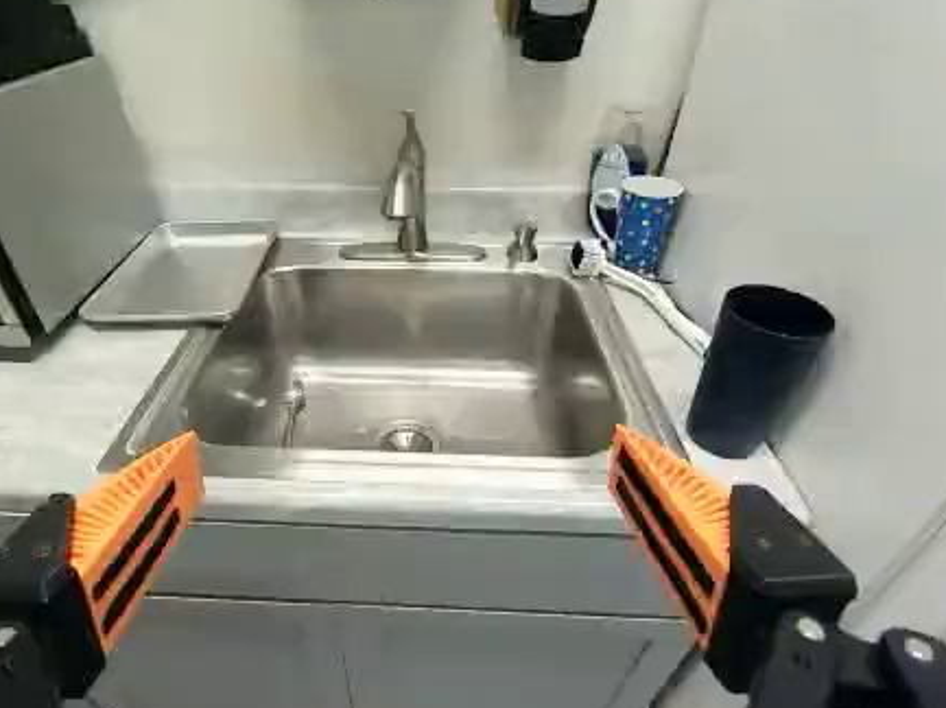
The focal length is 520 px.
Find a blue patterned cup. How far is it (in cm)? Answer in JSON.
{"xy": [649, 202], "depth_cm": 78.2}
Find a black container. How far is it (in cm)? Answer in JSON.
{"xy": [770, 335], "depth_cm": 45.7}
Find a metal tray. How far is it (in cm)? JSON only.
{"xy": [188, 274], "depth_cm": 89.5}
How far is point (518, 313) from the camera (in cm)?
92.4
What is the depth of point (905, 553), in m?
0.40
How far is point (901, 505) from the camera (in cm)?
40.2
